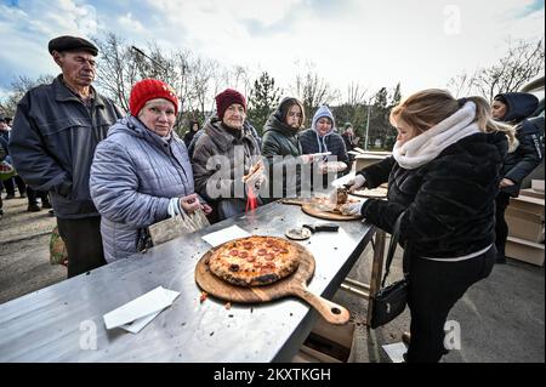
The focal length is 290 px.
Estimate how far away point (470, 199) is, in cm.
101.8
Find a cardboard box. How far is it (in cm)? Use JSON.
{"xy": [326, 343], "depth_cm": 144.2}
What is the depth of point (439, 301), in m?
1.18
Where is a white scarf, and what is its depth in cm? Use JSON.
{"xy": [437, 138], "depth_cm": 105.6}
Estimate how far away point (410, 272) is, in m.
1.24
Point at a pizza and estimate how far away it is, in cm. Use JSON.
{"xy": [254, 261], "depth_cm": 106.8}
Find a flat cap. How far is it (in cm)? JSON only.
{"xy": [72, 45], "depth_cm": 155.7}
